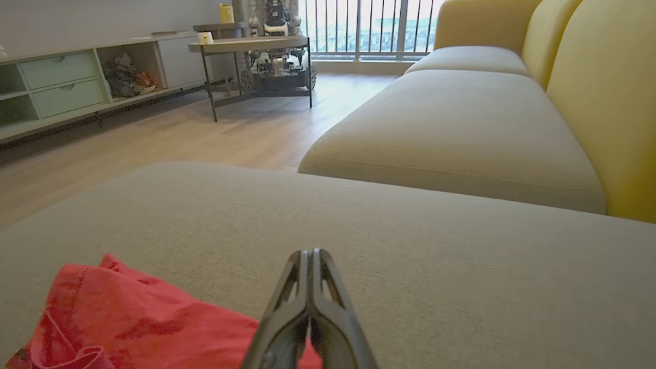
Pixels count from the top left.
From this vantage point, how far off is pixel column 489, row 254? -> Maybe 30.9 centimetres.
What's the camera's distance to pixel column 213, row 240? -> The depth is 34.0 centimetres.
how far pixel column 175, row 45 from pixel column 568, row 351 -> About 294.4 centimetres, straight-line.
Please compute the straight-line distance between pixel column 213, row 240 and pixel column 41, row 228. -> About 24.7 centimetres apart.
